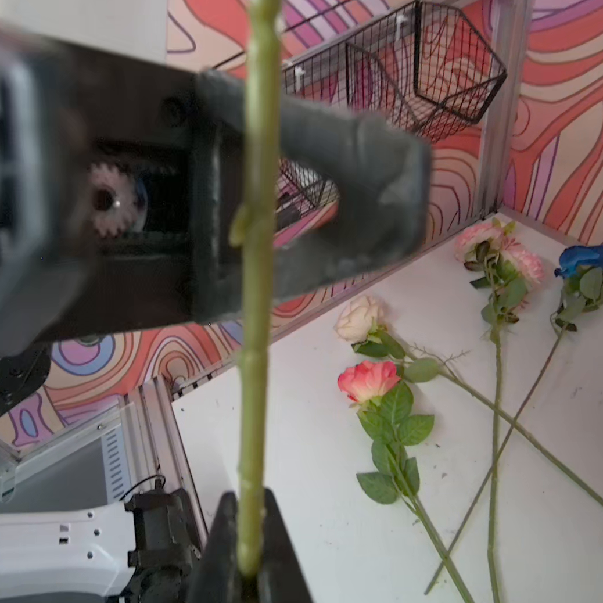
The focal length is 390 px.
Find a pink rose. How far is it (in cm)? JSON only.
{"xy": [366, 380], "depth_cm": 53.6}
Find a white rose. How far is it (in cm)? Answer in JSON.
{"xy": [362, 314], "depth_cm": 61.1}
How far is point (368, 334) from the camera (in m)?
0.611
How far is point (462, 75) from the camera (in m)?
0.607
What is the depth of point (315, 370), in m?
0.635
